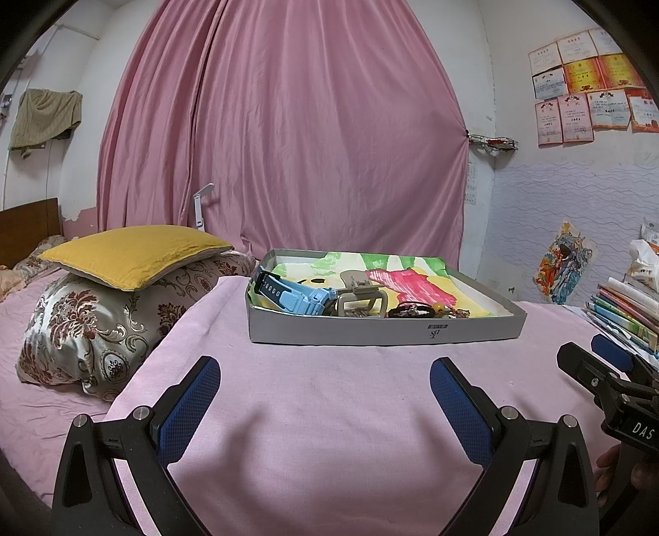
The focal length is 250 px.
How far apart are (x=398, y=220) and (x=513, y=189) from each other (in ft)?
2.49

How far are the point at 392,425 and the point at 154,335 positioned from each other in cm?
49.0

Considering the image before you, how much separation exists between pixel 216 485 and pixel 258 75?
1.61 metres

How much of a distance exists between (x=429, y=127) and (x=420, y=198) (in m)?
0.43

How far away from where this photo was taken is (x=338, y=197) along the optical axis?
1.28 metres

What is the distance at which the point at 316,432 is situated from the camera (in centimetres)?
13.8

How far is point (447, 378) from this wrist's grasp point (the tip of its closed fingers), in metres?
0.06

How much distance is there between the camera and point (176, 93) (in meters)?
0.96

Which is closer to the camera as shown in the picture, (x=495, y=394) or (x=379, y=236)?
(x=495, y=394)

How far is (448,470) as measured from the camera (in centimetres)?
10.9

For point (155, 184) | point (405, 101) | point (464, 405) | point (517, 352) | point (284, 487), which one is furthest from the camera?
point (155, 184)

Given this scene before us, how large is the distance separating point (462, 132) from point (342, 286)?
1.44 meters

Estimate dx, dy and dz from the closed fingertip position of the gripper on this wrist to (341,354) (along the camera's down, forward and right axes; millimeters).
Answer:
(25, 91, 15)

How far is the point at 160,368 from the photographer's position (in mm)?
164

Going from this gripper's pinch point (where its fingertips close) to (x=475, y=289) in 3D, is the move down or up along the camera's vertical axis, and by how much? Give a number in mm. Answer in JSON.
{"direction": "up", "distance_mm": 31}

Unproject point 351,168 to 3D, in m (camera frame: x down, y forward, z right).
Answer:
(-0.620, 1.219, 0.139)

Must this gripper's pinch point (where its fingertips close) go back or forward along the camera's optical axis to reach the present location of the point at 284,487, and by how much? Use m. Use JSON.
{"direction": "back", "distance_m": 0.033}

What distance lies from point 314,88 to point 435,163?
2.594 feet

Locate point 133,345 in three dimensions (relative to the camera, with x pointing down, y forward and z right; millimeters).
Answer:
(113, 379, -372)

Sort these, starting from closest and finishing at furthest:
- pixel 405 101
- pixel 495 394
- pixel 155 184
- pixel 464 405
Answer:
pixel 464 405, pixel 495 394, pixel 405 101, pixel 155 184

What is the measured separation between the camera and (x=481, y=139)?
1140 millimetres

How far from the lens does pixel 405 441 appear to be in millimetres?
134

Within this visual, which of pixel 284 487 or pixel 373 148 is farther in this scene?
pixel 373 148

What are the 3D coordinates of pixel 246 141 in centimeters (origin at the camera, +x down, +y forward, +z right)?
(-79.6, 117.7, -43.1)

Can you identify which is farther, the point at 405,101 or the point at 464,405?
the point at 405,101

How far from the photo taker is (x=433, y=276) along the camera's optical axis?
17.95 inches

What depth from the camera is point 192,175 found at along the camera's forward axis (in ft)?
3.98
